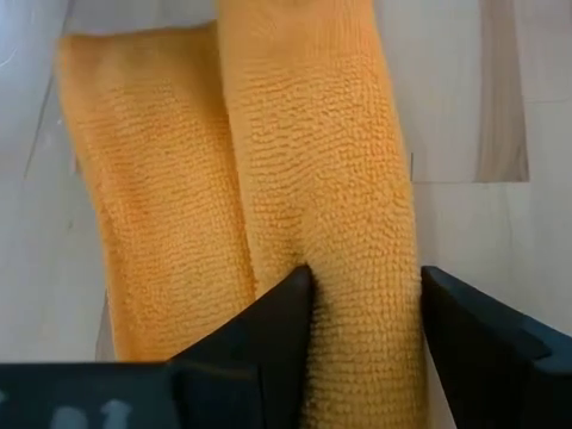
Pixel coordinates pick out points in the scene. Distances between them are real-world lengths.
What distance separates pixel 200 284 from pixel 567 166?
116mm

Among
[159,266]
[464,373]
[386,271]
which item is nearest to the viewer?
[464,373]

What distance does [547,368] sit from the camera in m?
0.050

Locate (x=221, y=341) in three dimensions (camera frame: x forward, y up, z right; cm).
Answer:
(6.6, -2.1, -1.1)

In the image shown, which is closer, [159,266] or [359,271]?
[359,271]

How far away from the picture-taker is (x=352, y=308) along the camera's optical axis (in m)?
0.098

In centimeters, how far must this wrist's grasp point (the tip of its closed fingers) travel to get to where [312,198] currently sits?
2.9

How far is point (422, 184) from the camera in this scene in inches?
4.51

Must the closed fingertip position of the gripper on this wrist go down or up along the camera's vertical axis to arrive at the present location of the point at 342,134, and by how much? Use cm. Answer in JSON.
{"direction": "up", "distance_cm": 4.4}

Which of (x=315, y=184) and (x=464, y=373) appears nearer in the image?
(x=464, y=373)

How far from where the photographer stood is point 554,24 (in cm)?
11.3

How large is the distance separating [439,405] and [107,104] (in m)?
0.145

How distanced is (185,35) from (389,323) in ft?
0.418

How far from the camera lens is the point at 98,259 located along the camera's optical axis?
0.141 meters

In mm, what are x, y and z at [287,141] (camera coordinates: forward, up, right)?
(118, 22, 1)

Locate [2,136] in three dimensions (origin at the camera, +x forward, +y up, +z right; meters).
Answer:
(0.164, 0.031, -0.111)

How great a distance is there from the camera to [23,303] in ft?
0.469

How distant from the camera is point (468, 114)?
11.5 centimetres

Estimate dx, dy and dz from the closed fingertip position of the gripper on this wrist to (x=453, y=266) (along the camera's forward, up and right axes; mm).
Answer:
(0, 5, 27)

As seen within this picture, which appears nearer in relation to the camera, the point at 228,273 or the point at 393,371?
the point at 393,371

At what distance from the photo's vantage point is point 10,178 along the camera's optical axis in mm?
158

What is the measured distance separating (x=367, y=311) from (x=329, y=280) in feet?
0.043

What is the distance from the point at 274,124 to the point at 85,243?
81mm

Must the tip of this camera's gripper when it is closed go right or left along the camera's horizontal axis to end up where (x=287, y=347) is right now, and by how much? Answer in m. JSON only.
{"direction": "left", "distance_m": 0.022}

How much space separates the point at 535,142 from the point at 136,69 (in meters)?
0.138

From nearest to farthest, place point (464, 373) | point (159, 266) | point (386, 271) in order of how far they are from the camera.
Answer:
point (464, 373), point (386, 271), point (159, 266)

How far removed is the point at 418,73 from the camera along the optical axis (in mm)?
122
